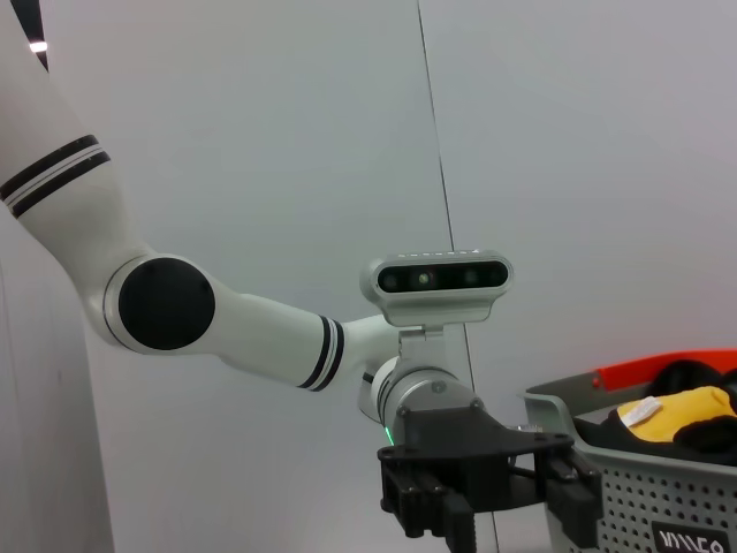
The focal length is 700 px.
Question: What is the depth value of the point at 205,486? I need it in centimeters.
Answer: roughly 72.7 centimeters

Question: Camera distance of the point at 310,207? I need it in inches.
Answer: roughly 28.6 inches

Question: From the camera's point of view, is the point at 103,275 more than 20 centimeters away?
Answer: yes

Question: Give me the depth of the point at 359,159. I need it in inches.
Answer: roughly 28.7 inches

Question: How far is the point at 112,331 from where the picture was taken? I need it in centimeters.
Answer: roughly 44.6 centimeters

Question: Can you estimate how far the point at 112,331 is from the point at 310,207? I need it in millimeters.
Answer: roughly 316 millimeters

